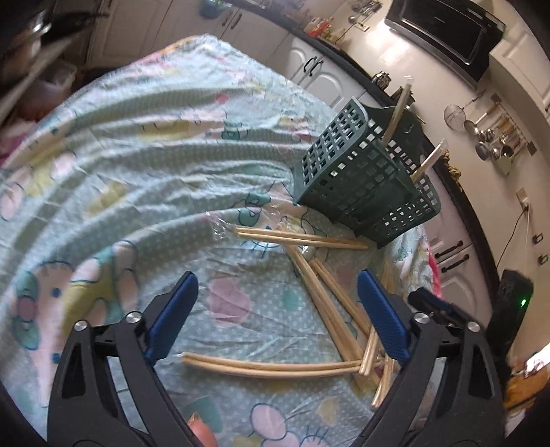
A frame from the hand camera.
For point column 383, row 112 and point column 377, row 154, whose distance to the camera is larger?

point column 383, row 112

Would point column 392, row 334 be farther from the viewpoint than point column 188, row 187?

no

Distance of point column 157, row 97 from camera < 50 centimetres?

yes

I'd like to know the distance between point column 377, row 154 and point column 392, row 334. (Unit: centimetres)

15.9

